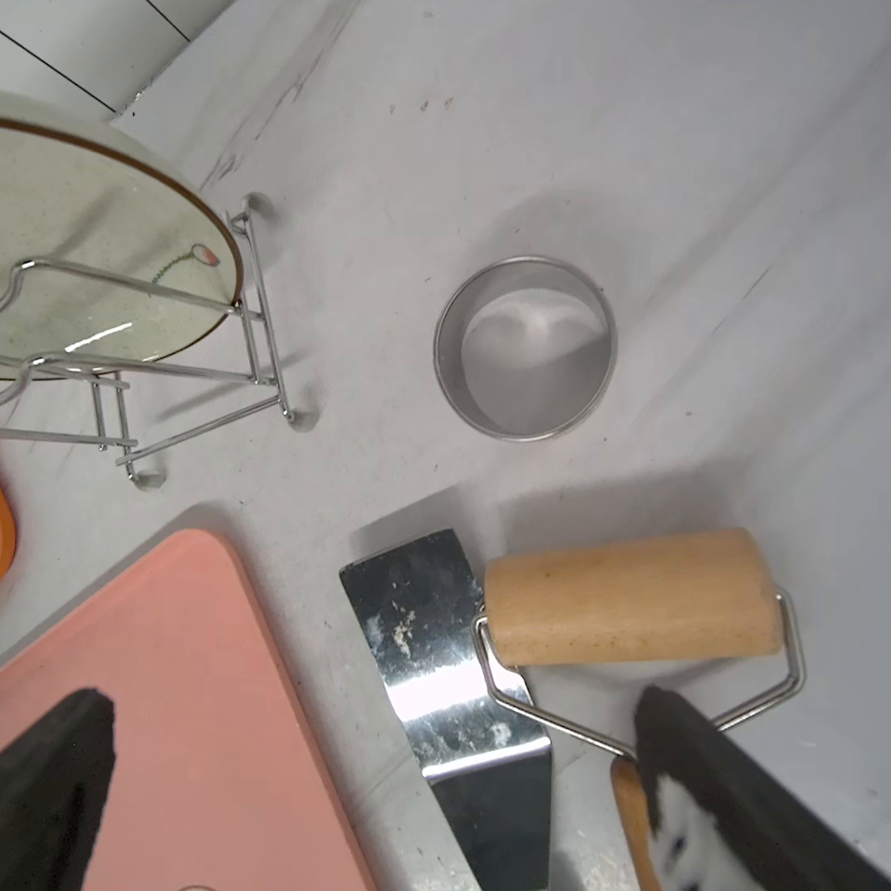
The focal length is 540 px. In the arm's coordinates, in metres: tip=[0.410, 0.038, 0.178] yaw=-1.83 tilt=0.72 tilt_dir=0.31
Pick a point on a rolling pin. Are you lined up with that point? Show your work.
Rolling pin: pixel (678, 597)
Spot straight below the gripper: (521, 599)
Error right in the picture: about 0.051 m
Error up in the picture: about 0.006 m
Picture right, in the arm's axes = (cos(yaw), sin(yaw)) = (cos(-1.83), sin(-1.83)) = (-0.256, -0.967)
Picture up, in the arm's axes = (-sin(yaw), cos(yaw)) = (0.967, -0.256)
Move = error right * picture right + error up * picture up = 0.051 * (-0.256, -0.967) + 0.006 * (0.967, -0.256) = (-0.007, -0.051) m
Target = tip + move = (0.410, 0.038) + (-0.007, -0.051) = (0.403, -0.013) m
Distance to move = sqrt((-0.007)^2 + (-0.051)^2) = 0.051 m
Lined up (within 0.02 m)? 0.051 >= 0.02, so no
